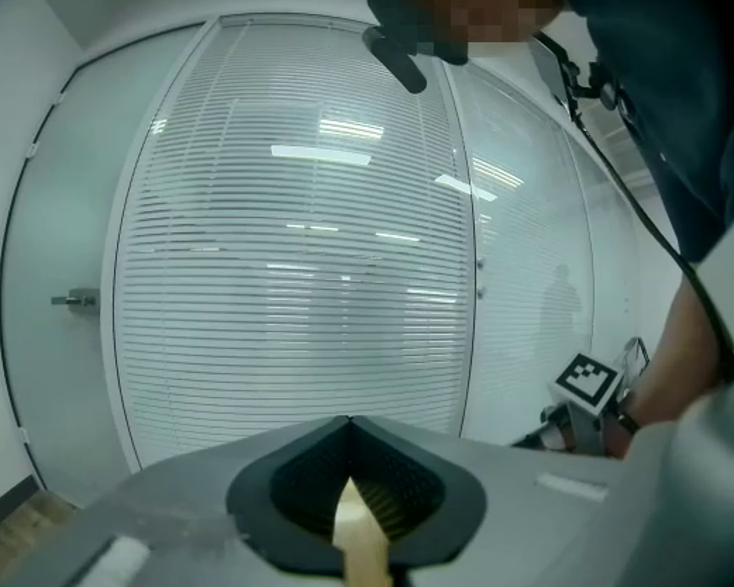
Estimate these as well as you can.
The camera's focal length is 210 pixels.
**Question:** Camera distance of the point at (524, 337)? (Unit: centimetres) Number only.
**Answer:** 81.4

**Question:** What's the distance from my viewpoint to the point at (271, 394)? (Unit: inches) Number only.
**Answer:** 20.6

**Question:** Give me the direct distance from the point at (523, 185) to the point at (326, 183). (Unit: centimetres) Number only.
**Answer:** 91.3

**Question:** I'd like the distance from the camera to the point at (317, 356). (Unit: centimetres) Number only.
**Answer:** 57.0

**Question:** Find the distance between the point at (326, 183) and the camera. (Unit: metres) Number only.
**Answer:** 0.591

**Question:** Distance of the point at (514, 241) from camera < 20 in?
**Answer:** No.

